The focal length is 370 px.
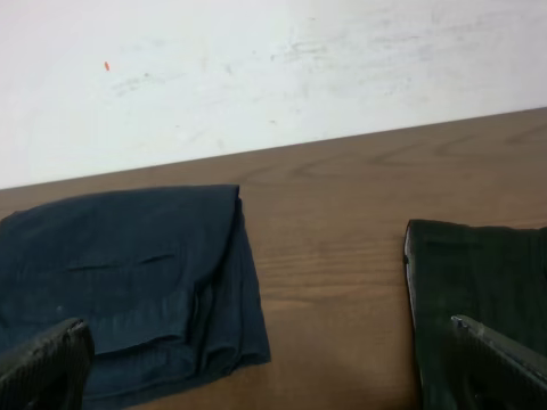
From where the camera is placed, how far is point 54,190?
1.906 ft

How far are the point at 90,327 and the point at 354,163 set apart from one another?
1.270ft

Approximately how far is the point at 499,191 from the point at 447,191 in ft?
0.18

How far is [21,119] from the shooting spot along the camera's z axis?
55.1 cm

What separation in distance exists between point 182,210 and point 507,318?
0.954 ft

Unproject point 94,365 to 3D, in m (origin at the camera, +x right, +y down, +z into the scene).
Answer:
(-0.125, 0.111, 0.253)

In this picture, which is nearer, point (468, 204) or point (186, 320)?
point (186, 320)

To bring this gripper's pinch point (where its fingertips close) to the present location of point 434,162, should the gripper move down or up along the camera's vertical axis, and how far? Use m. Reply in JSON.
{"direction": "up", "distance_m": 0.091}

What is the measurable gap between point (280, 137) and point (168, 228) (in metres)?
0.30

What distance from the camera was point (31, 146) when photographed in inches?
22.65

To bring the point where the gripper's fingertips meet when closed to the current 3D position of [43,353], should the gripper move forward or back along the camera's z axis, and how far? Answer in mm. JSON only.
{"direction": "back", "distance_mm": 21}

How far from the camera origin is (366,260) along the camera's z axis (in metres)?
0.35

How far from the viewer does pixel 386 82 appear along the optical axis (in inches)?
22.15

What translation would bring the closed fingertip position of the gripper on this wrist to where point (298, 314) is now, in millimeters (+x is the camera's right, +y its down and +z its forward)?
(22, 58, 213)

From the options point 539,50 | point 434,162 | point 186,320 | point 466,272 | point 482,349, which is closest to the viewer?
point 482,349

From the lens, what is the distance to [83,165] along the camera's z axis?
1.962 ft

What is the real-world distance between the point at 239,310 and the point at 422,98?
461mm

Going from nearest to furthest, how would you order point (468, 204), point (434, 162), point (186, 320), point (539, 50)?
point (186, 320) < point (468, 204) < point (434, 162) < point (539, 50)

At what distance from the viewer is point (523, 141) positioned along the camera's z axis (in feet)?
1.69

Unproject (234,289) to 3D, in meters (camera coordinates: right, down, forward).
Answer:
(-0.033, 0.070, 0.306)

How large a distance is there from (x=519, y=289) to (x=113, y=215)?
36.8 cm

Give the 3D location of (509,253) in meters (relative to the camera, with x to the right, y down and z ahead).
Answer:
(0.198, 0.041, 0.310)

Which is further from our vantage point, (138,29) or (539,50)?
(539,50)

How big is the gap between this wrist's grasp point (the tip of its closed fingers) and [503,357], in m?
0.05

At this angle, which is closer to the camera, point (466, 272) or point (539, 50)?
point (466, 272)

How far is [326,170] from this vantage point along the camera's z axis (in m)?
0.52

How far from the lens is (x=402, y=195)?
0.44 meters
